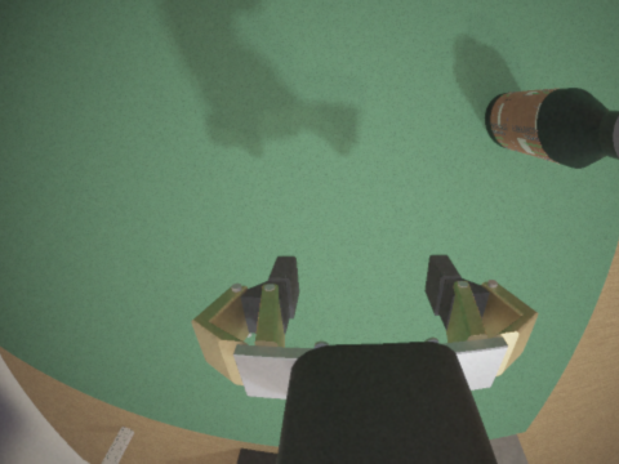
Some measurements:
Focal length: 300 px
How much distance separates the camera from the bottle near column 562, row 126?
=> It's 13.5 cm away.
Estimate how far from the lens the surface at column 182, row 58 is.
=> Roughly 26.6 cm from the viewpoint.
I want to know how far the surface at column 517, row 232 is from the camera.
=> Close to 28.3 cm.
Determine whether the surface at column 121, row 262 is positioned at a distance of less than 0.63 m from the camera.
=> Yes.
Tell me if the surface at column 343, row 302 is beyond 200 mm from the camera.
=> Yes.
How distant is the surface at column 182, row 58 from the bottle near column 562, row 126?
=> Roughly 34.1 cm in a straight line.
